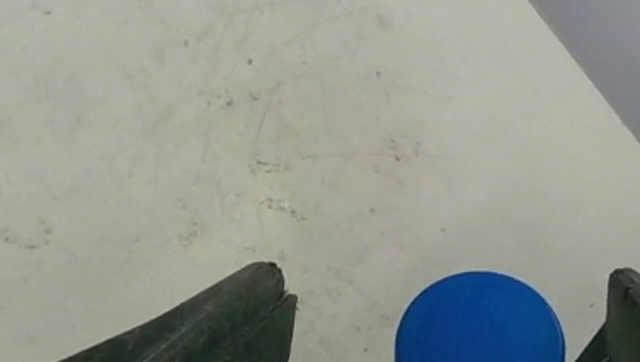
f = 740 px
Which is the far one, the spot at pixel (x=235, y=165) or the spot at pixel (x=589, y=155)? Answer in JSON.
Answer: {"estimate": "spot at pixel (x=589, y=155)"}
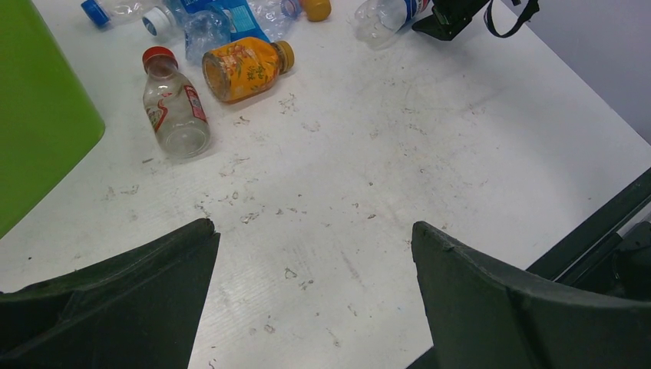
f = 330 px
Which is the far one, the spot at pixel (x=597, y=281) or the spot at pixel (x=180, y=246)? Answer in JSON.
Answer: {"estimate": "spot at pixel (x=597, y=281)"}
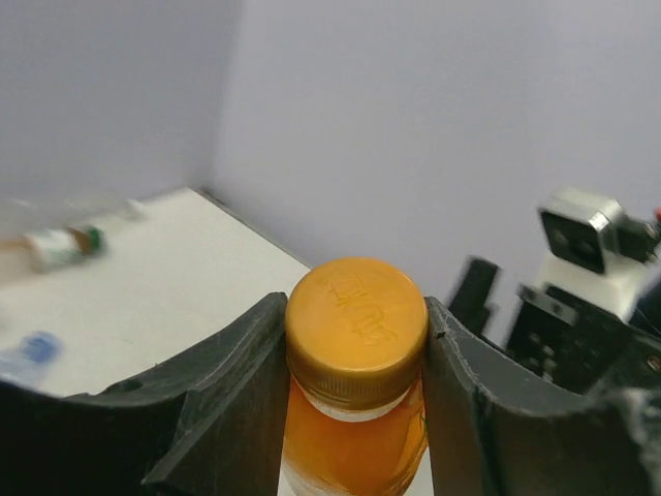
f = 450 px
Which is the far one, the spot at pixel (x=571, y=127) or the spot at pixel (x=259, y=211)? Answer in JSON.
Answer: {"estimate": "spot at pixel (x=259, y=211)"}
